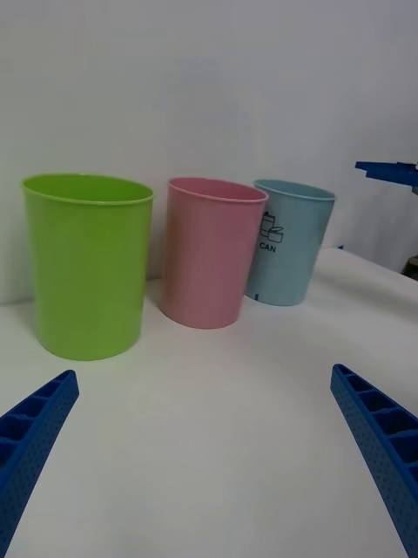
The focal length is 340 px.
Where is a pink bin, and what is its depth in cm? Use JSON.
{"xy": [211, 239], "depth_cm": 48.0}
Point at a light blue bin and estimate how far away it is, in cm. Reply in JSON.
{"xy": [292, 229], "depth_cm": 58.9}
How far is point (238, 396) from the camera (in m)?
0.423
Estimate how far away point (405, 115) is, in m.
0.932
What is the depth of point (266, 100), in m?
0.662
